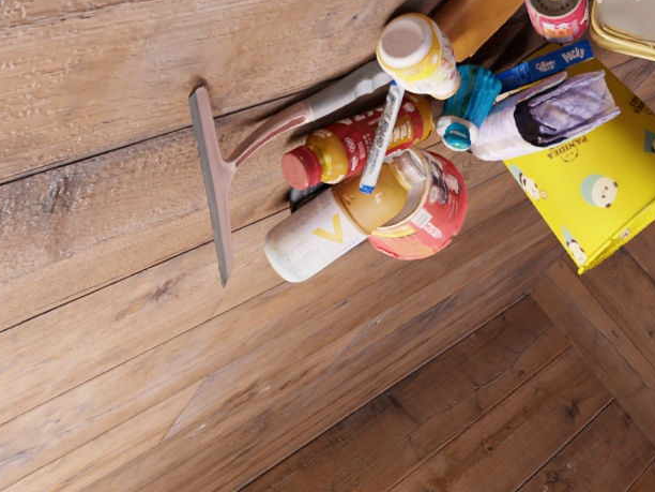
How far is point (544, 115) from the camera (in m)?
1.107
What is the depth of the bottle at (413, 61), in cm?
92.0
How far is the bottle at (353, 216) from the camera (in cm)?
106.3
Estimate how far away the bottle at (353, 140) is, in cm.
101.1
